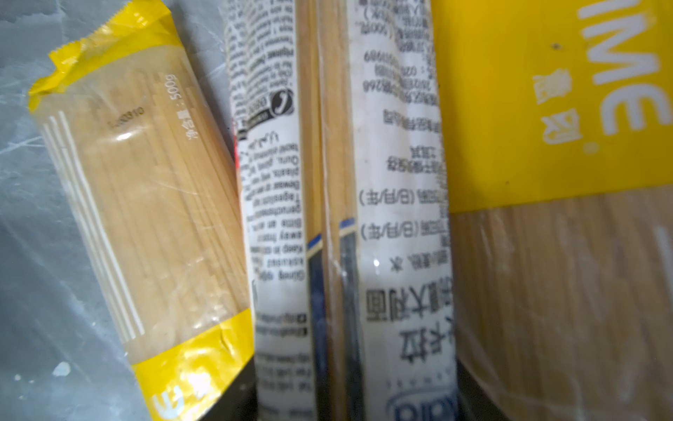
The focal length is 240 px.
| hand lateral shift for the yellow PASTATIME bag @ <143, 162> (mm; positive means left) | 98 |
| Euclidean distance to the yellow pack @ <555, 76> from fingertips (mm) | 112 |
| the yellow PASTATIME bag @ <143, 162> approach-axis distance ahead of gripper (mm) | 48 |
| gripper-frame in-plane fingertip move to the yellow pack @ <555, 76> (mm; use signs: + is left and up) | [-66, 87] |
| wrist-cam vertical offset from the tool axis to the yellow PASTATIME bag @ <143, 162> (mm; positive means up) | 53 |
